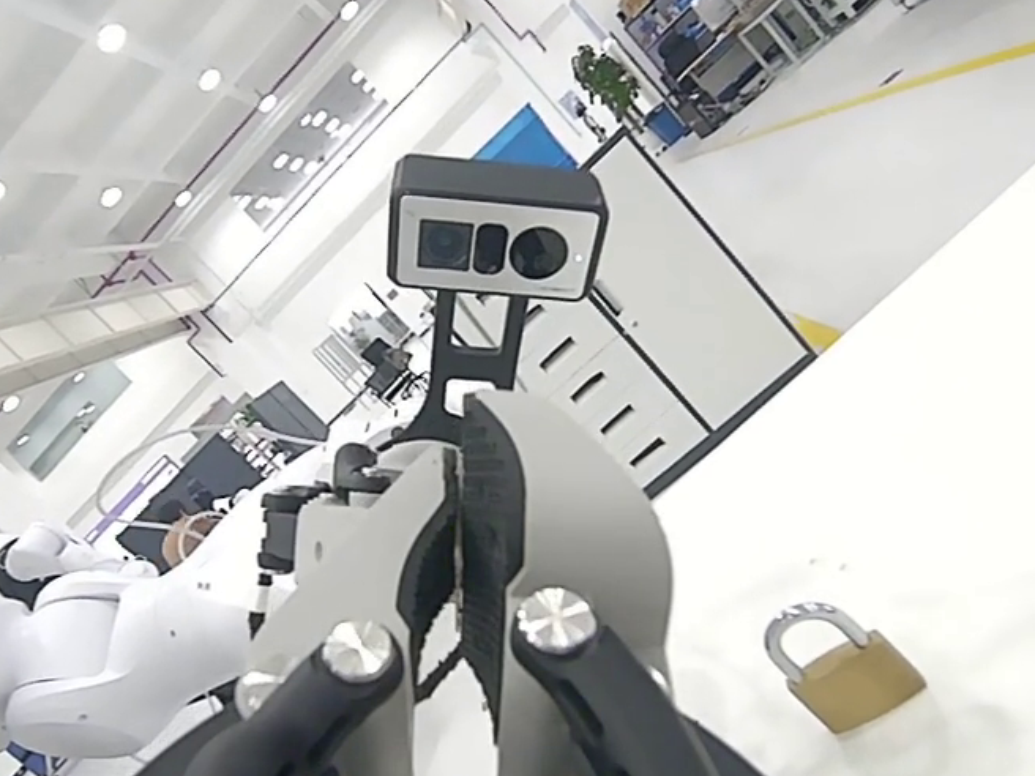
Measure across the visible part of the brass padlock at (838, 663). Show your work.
True size: about 4.4 cm
Edges: (800, 702), (872, 629)
Size in pixels = sqrt((872 - 800)^2 + (702 - 629)^2) = 103 px
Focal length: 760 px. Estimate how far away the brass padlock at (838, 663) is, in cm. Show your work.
Distance from the camera = focal length * true size / size in pixels = 760 * 4.4 / 103 = 32.5 cm
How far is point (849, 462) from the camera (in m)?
0.454
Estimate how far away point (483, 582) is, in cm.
11.1
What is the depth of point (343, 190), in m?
5.989
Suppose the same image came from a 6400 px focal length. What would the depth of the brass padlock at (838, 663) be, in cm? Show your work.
Distance from the camera = focal length * true size / size in pixels = 6400 * 4.4 / 103 = 273.4 cm
